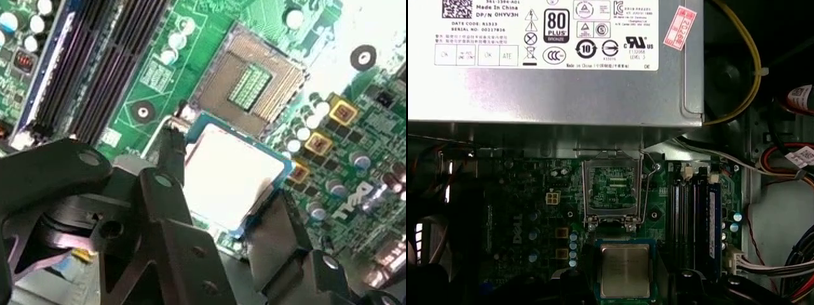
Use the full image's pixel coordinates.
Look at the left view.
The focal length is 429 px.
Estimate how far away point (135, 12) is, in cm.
18.5
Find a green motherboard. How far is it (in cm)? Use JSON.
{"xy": [354, 17], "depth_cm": 18.5}
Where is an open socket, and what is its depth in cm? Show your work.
Pixel: (249, 82)
Opposite edges: (213, 62), (285, 105)
Size in pixels = sqrt((285 - 213)^2 + (105 - 62)^2) = 84 px
Real size ≈ 4.0 cm
Depth = focal length * real size / size in pixels = 429 * 4.0 / 84 = 20.4 cm
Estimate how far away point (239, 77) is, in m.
0.199
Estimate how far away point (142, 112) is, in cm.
21.2
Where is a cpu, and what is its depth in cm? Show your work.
Pixel: (227, 167)
Opposite edges: (200, 220), (248, 136)
Size in pixels = sqrt((248 - 200)^2 + (220 - 136)^2) = 97 px
Real size ≈ 3.5 cm
Depth = focal length * real size / size in pixels = 429 * 3.5 / 97 = 15.5 cm
